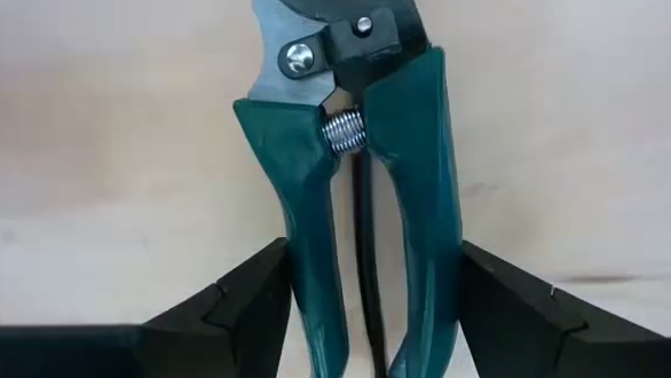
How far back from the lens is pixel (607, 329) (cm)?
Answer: Depth: 5.8cm.
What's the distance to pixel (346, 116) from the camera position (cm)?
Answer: Estimated at 8.7cm.
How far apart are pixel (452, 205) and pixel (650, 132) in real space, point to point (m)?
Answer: It's about 0.072m.
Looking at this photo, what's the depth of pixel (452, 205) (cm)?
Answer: 8.8cm or so.
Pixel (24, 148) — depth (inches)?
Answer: The camera is 5.0in from pixel (24, 148).
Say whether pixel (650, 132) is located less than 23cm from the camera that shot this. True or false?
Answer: true
